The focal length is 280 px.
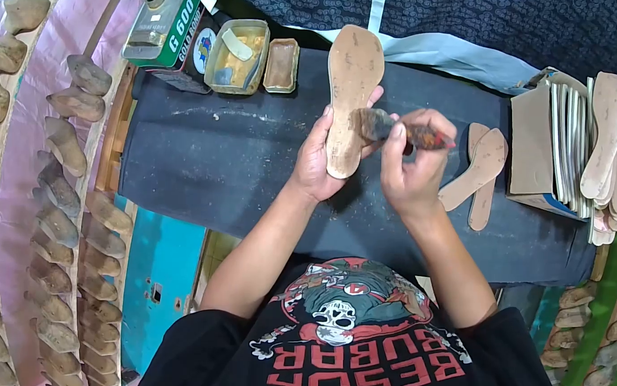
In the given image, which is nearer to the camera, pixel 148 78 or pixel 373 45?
pixel 373 45

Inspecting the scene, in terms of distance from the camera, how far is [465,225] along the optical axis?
55.5 cm

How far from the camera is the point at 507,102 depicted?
0.535 m

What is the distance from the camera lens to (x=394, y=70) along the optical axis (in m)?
0.566

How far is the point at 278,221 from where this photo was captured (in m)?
0.385

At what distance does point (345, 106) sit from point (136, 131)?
57.5 cm

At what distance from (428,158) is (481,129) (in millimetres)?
417

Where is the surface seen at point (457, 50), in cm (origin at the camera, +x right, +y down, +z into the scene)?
(45.8, -42.9, 66.9)

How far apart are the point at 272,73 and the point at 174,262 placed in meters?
0.719

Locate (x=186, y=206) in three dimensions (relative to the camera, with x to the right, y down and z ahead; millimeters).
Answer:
(-285, 33, 602)

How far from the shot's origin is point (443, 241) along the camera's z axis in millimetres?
315

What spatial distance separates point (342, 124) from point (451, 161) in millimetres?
358

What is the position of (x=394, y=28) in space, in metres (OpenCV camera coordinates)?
(0.217, -0.409, 0.579)

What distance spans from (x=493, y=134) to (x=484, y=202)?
0.160 m

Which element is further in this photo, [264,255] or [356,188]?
[356,188]

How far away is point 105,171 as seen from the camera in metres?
0.614

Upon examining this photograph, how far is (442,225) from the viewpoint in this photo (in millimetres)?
314

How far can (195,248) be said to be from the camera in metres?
0.872

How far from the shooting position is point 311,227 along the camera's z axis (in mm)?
580

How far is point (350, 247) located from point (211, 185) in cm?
33.3
